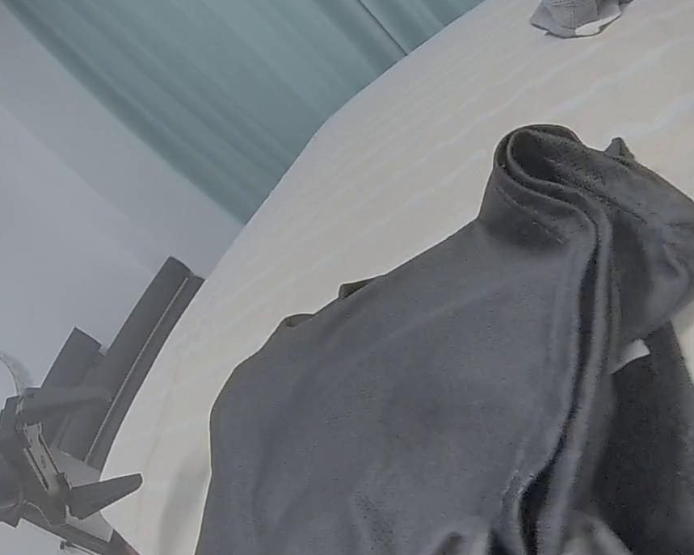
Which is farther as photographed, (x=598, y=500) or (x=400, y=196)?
(x=400, y=196)

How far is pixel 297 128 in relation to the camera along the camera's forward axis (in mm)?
2118

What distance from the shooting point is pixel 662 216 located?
12.1cm

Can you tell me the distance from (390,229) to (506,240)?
171 mm

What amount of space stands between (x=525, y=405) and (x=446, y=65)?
0.682m

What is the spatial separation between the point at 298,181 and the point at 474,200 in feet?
2.519

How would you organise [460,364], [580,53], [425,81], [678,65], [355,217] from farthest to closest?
1. [425,81]
2. [355,217]
3. [580,53]
4. [678,65]
5. [460,364]

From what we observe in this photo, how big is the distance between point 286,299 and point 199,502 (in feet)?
0.678

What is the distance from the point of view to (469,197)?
27.0 centimetres

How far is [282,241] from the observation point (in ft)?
2.180

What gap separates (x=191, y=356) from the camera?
696mm

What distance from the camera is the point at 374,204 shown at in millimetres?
419

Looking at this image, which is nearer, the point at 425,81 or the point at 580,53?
the point at 580,53

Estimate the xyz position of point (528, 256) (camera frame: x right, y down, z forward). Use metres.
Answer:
(0.075, -0.010, 0.166)

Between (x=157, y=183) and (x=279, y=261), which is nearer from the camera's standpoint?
(x=279, y=261)

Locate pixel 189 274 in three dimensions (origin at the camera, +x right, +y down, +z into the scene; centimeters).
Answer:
(-93.3, -2.4, 257.3)

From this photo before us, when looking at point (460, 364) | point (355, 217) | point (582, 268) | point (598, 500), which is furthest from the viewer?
point (355, 217)

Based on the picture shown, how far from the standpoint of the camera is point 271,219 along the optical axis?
2.972 ft

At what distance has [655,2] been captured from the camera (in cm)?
25.9

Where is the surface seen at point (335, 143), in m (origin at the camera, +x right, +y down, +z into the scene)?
(-0.034, -0.295, 0.947)

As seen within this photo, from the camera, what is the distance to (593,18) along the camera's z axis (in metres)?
0.303

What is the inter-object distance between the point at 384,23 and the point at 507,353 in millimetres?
1761

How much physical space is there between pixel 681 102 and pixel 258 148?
231.6 centimetres
